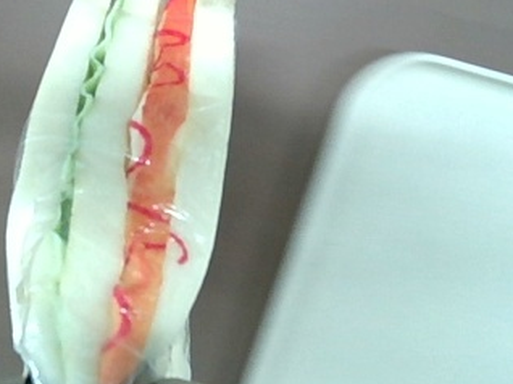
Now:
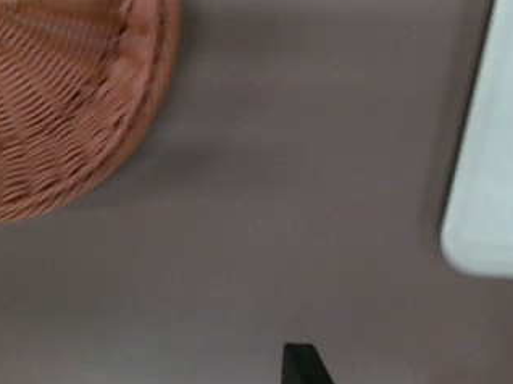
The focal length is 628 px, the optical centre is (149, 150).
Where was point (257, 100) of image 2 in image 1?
hidden
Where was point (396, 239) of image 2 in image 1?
out of view
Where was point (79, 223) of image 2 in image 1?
out of view
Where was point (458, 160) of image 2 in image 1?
[252, 370]
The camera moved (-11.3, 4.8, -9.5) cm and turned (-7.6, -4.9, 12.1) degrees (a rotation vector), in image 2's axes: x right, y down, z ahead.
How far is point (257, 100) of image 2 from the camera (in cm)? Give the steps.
Match in image 1: hidden, so can't triangulate
Depth by eye ≈ 43.1 cm
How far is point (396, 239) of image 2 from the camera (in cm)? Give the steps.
Match in image 1: out of view, so can't triangulate
Depth by eye ≈ 46.2 cm
